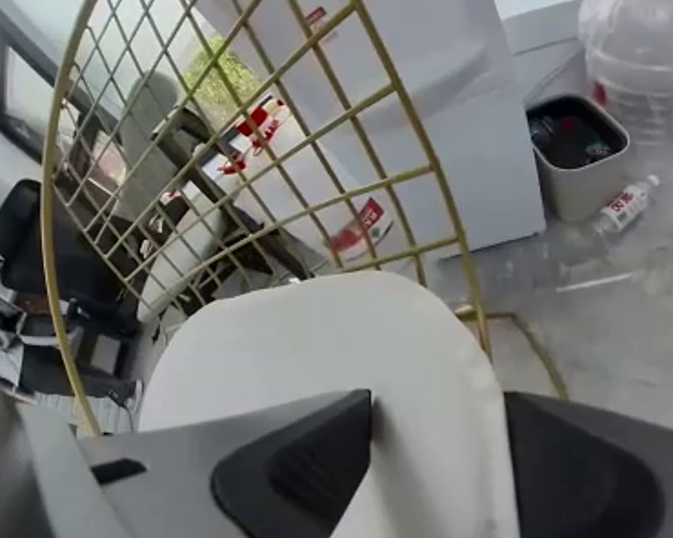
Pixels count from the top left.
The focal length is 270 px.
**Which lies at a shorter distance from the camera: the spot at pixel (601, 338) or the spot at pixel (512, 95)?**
The spot at pixel (512, 95) sits closer.

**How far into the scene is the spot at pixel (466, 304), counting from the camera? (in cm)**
Somewhere near 56.1 cm.

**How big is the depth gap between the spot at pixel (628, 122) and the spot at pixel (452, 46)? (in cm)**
5.5 cm.

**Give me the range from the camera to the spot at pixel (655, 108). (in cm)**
23.4 cm, roughly.

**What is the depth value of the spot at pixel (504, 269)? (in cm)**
Its depth is about 54.6 cm.

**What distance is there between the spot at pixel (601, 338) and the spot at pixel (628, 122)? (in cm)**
It comes to 47.4 cm.

